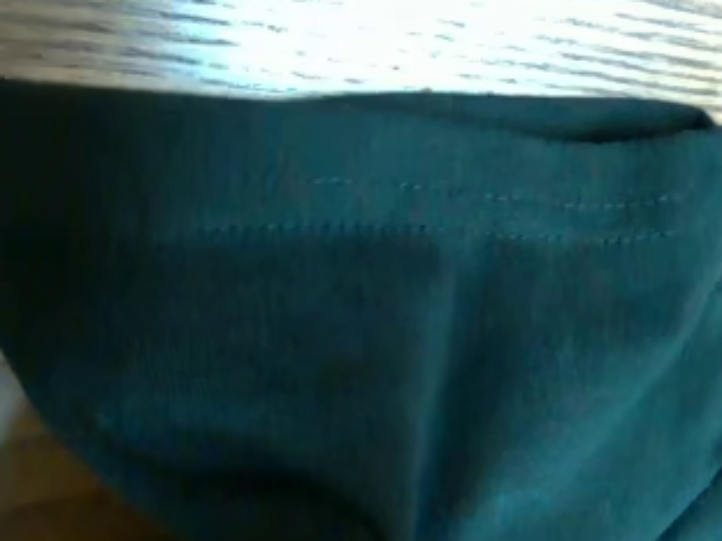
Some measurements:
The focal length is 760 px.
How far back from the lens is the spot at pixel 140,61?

14.1 centimetres

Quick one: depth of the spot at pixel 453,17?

15.2 centimetres

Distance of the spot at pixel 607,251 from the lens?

16.4 centimetres

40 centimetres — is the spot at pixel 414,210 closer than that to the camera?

Yes

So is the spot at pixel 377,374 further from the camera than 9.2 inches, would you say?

No

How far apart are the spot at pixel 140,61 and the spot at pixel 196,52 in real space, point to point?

1.0 centimetres

